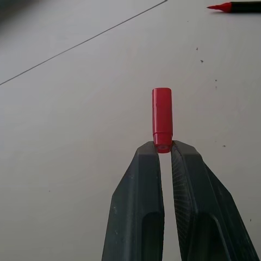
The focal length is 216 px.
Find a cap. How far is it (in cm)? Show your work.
Position in the image: (162, 119)
Opposite edges: (162, 87), (162, 153)
Size in the image = 153 − 87 = 66 px
Physical size ≈ 3.2 cm
Depth = focal length × physical size / size in the image = 216 × 3.2 / 66 = 10.5 cm
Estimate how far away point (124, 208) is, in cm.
6.2
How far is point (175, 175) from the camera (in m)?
0.082
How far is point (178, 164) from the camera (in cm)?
7.9
